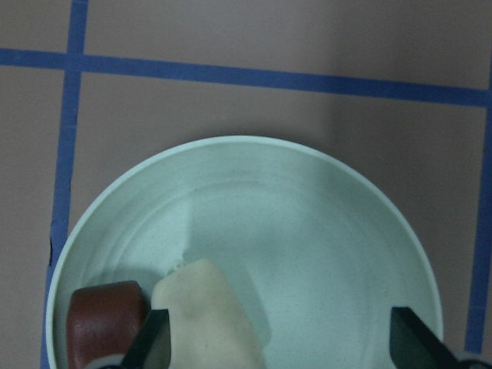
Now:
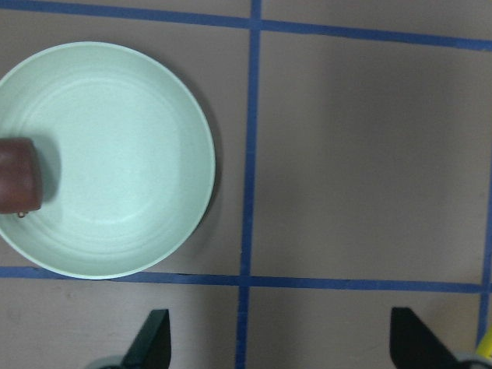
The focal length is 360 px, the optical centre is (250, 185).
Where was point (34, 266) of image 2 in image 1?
out of view
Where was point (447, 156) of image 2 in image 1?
out of view
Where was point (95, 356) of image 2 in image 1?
out of view
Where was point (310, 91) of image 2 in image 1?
out of view
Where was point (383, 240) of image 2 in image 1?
out of view
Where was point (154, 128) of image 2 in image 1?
[326, 266]
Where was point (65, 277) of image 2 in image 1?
out of view
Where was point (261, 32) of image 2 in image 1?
out of view
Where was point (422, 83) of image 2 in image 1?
out of view
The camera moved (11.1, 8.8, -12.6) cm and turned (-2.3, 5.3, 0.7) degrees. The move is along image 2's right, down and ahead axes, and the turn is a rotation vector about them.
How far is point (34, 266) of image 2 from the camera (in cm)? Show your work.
In image 1: out of view, so can't triangulate
Depth ≈ 33.0 cm
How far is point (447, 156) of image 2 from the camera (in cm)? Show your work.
In image 1: out of view, so can't triangulate
Depth ≈ 35.3 cm
